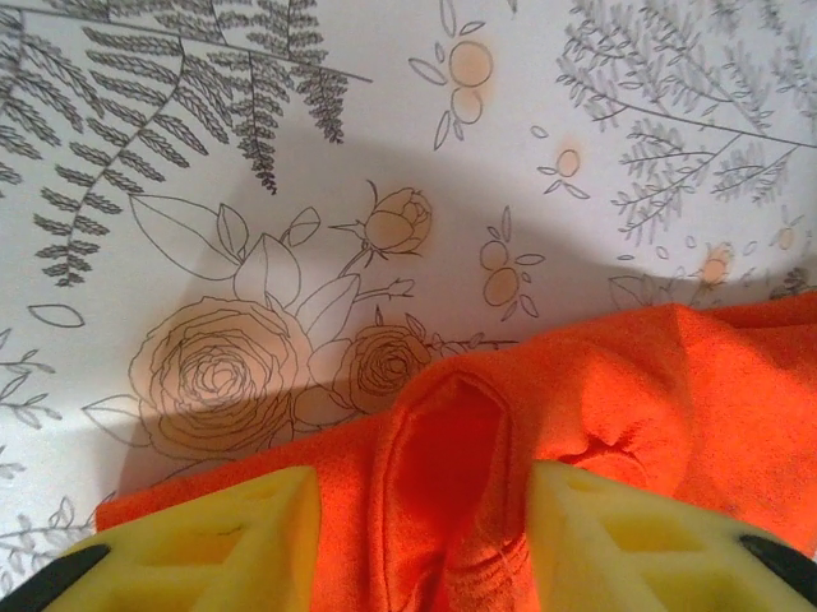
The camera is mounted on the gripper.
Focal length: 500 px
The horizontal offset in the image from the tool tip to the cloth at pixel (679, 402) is 3 inches right.
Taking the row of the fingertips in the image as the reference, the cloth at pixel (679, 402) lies above it.
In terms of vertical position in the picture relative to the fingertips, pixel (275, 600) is further down.
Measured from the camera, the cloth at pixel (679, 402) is 6 inches away.
